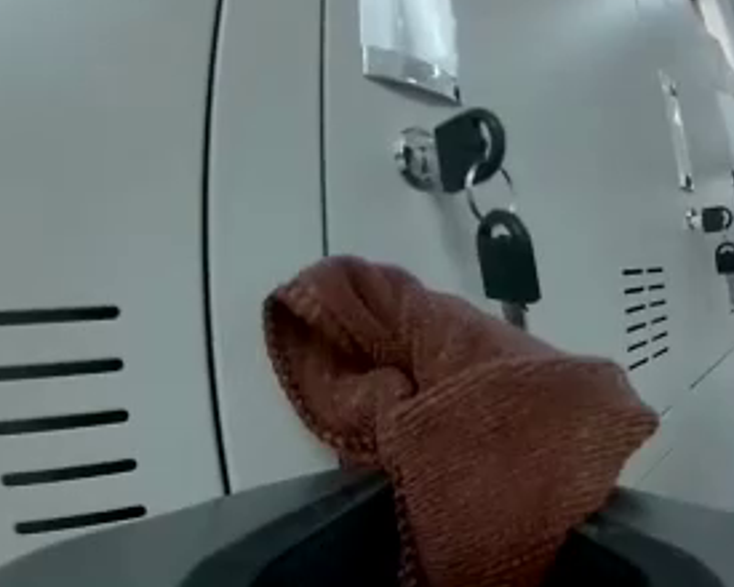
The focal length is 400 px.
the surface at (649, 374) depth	21 cm
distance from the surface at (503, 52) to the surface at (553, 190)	7 cm
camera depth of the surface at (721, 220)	25 cm
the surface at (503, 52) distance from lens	15 cm
